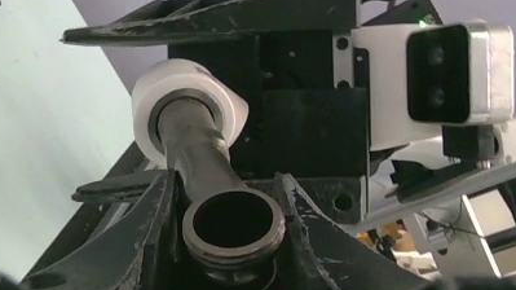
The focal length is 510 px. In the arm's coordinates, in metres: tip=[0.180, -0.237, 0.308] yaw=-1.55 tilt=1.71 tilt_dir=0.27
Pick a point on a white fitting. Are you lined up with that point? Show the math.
White fitting: pixel (175, 79)
Going straight down, the gripper lands: left of the image
Gap right in the image ~ -0.012 m (as if seen from straight overhead; perspective puts the point's pixel right of the landing spot)
Gap up in the image ~ 0.059 m
Image right, in the arm's axes = (cos(yaw), sin(yaw)) = (cos(-1.55), sin(-1.55)) = (0.021, -1.000)
Image up, in the arm's axes = (-sin(yaw), cos(yaw)) = (1.000, 0.021)
Move = gap right * image right + gap up * image up = -0.012 * (0.021, -1.000) + 0.059 * (1.000, 0.021) = (0.059, 0.013) m
Goal = tip + move = (0.180, -0.237) + (0.059, 0.013) = (0.239, -0.224) m
Distance to move = sqrt(0.059**2 + 0.013**2) = 0.060 m
Lined up (within 0.02 m)? 0.060 >= 0.02, so no
